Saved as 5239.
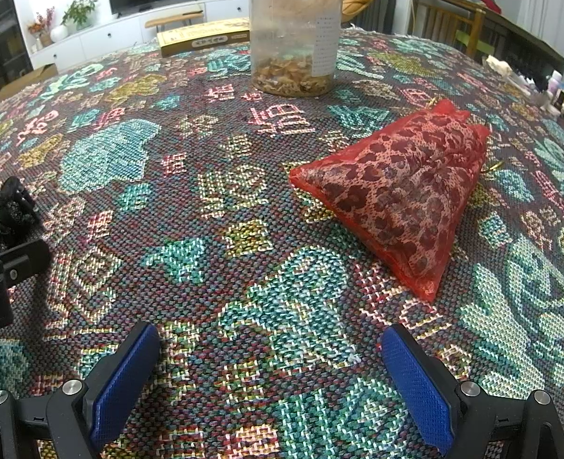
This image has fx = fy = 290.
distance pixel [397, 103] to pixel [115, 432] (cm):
31
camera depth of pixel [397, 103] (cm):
25
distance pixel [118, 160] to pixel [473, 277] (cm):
24
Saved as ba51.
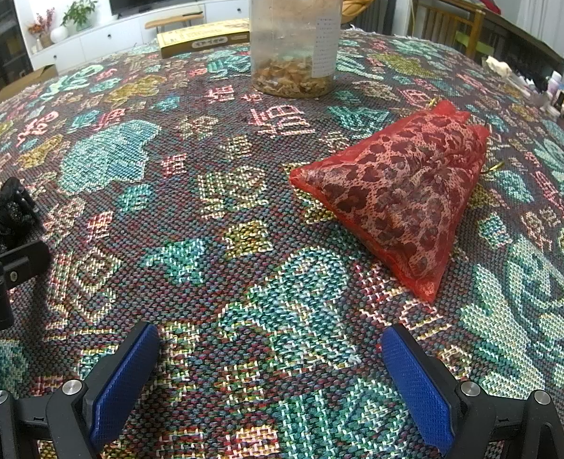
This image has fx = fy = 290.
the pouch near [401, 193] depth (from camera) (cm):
12
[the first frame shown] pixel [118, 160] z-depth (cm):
19
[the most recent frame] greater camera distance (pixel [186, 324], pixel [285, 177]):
pixel [285, 177]
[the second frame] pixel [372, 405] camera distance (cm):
9
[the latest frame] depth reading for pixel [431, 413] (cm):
6
